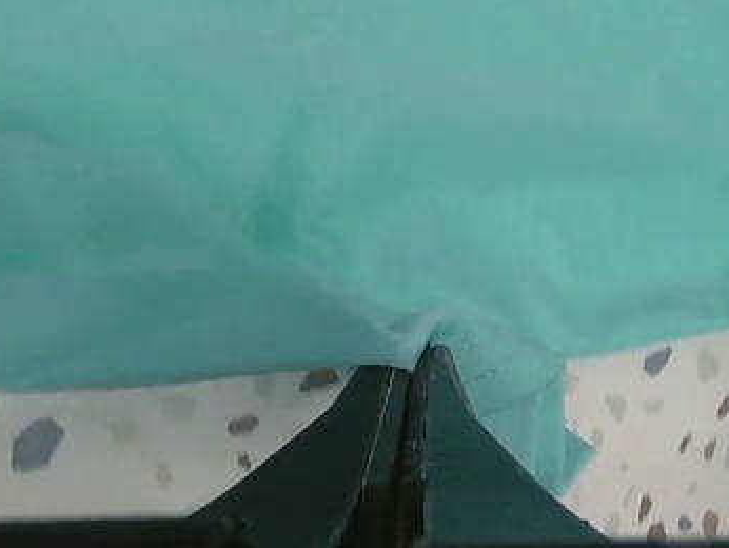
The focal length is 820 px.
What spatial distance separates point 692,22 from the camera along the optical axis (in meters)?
0.343

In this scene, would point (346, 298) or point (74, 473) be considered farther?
point (346, 298)

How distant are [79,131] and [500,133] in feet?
0.480

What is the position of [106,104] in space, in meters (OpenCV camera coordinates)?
(-0.071, -0.048, 0.236)

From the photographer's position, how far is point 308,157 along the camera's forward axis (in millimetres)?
267

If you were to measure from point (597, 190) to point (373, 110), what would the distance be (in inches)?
4.30

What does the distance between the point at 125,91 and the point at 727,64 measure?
0.877 ft

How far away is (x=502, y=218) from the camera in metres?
0.308

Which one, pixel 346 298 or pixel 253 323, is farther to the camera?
pixel 346 298

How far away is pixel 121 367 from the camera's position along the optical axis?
239mm

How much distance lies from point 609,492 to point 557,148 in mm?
157

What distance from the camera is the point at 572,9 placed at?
0.309 metres

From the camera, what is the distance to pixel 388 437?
10.0 centimetres

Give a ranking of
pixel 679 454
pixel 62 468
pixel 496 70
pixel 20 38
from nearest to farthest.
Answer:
1. pixel 20 38
2. pixel 62 468
3. pixel 496 70
4. pixel 679 454

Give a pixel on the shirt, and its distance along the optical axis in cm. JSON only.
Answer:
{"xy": [403, 70], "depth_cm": 27.8}

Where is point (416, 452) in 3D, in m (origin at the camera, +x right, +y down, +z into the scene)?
(0.006, 0.020, 0.095)

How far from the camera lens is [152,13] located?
0.778 feet

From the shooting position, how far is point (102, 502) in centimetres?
25.4
